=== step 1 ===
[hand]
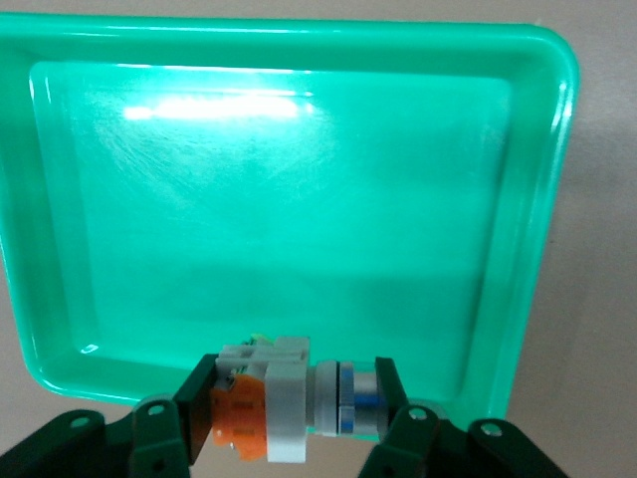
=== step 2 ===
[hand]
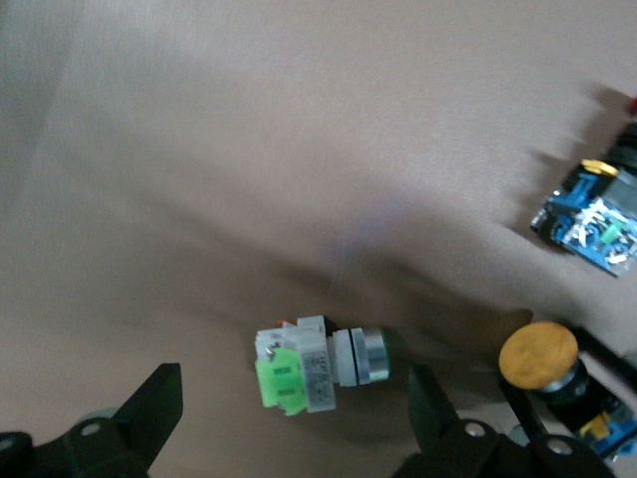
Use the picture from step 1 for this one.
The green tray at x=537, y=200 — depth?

about 20.1 cm

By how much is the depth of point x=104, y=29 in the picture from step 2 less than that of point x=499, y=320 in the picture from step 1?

6.7 cm

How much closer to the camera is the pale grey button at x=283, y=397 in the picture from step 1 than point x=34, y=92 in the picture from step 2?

3.5 cm

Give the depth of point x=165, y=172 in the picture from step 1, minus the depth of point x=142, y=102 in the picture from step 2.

7.8 cm

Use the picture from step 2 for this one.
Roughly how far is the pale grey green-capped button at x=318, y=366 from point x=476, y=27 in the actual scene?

about 16.6 cm

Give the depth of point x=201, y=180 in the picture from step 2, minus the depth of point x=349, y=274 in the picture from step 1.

-7.2 cm

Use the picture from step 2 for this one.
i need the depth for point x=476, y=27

about 16.7 cm

